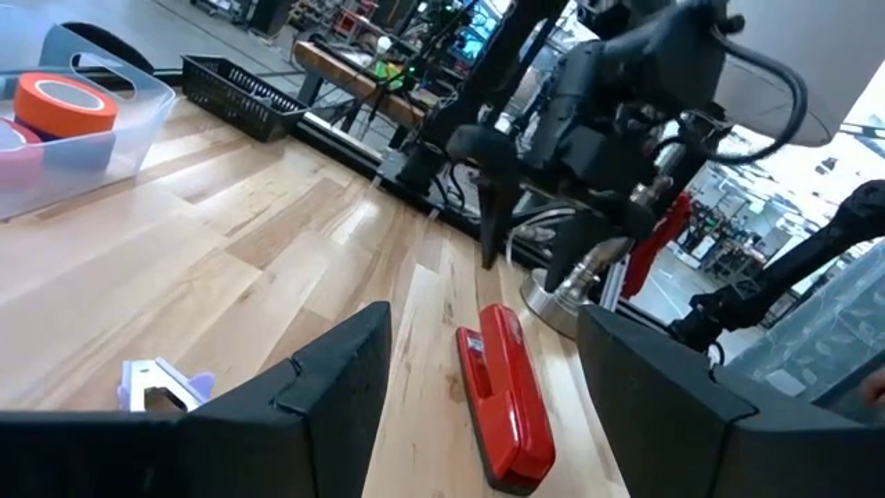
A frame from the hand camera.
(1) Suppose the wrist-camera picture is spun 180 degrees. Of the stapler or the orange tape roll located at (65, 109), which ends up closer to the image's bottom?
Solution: the orange tape roll
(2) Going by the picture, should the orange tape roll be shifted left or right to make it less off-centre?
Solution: right
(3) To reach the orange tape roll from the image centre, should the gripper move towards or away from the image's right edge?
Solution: away from
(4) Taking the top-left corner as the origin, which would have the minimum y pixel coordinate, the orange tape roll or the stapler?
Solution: the orange tape roll
